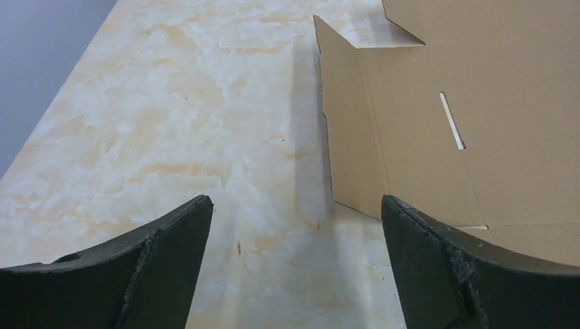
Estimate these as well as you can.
Depth of pixel (449, 233) from the viewer? [centimetres] A rough figure will do. 10 cm
Depth of pixel (18, 199) from the viewer? [centimetres] A rough figure will do. 23 cm
Depth of pixel (202, 242) from the viewer? [centimetres] A rough figure will do. 14 cm
Depth of pixel (133, 46) from the viewer? [centimetres] A rough figure will do. 32 cm
Depth of pixel (382, 37) from the viewer? [centimetres] A rough figure will do. 30 cm
Depth of pixel (518, 78) from the viewer? [centimetres] A rough figure will do. 26 cm
